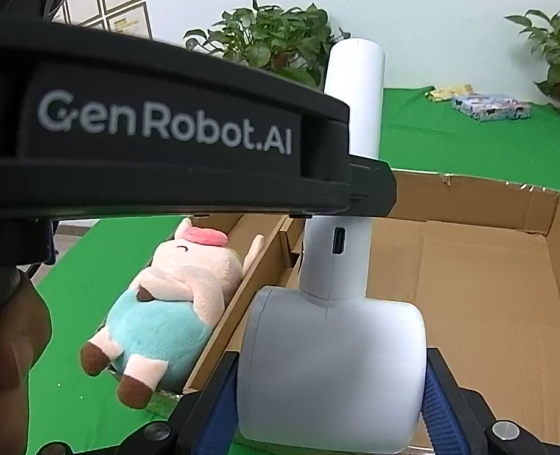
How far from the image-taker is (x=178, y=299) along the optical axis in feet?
1.09

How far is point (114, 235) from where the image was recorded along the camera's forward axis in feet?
2.12

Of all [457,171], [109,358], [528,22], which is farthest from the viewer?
[528,22]

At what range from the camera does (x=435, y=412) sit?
0.09 metres

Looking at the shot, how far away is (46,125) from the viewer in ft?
0.12

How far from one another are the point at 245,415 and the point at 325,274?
0.05 meters

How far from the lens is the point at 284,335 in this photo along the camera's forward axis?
10.6 cm

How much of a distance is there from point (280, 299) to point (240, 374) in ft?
0.09

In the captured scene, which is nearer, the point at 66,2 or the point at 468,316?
the point at 468,316

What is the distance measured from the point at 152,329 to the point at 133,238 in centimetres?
35.8

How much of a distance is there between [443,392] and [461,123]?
1.02 meters

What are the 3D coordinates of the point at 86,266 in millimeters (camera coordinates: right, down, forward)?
(-338, 59, 588)

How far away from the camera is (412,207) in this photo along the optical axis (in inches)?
21.05

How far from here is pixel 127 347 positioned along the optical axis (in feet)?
0.97

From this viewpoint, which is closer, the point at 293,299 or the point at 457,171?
the point at 293,299

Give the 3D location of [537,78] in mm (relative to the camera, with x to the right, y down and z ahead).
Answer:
(891, -561, 1037)

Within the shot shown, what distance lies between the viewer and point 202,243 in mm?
393

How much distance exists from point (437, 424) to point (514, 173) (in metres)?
0.76

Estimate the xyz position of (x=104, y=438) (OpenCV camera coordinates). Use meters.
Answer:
(-0.196, 0.216, 0.324)

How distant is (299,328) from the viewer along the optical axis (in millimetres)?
107

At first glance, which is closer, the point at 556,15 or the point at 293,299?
the point at 293,299

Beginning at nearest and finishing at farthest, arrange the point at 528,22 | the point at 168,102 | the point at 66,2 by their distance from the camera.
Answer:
1. the point at 168,102
2. the point at 528,22
3. the point at 66,2

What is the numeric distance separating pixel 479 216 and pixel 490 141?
1.466 feet
